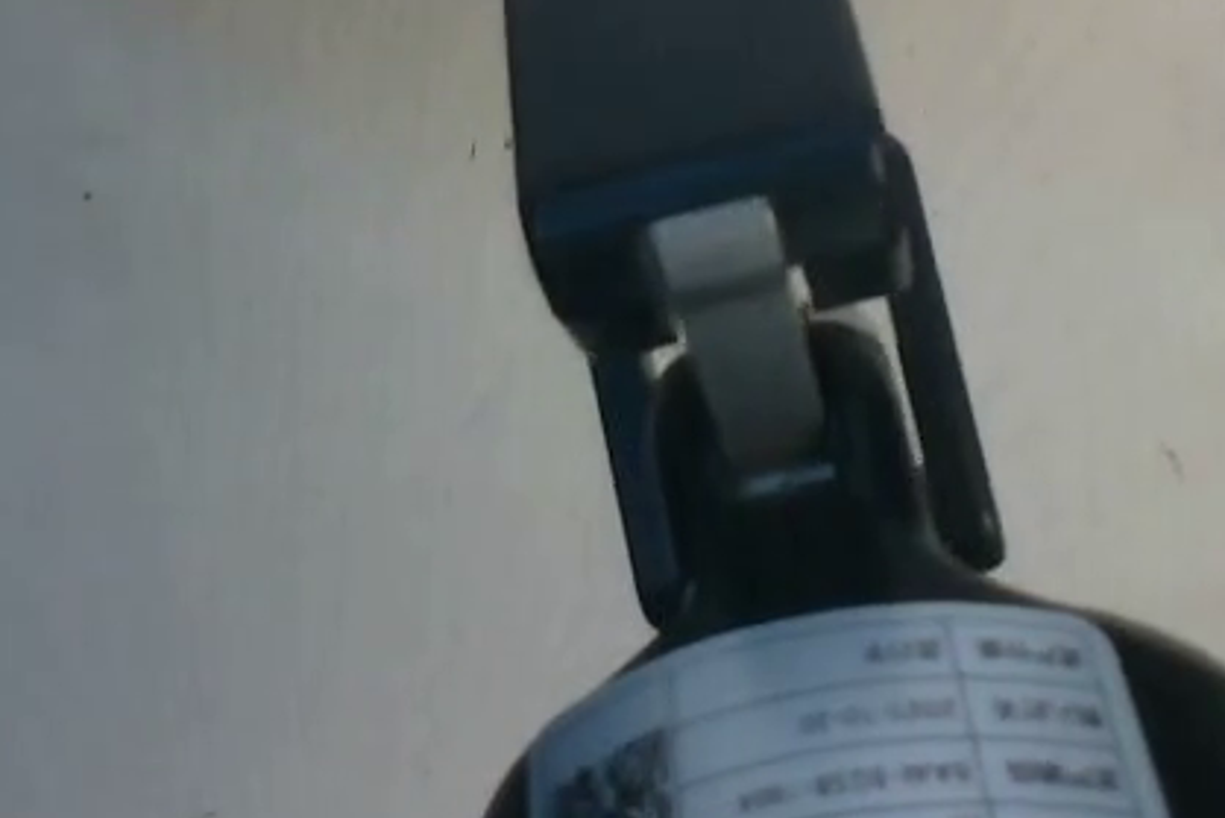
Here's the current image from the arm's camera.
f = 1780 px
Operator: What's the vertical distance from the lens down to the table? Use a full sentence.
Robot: The camera is 532 mm above the table.
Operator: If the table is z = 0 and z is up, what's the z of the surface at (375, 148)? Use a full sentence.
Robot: Relative to the table, the height of the surface at (375, 148) is 0 mm.
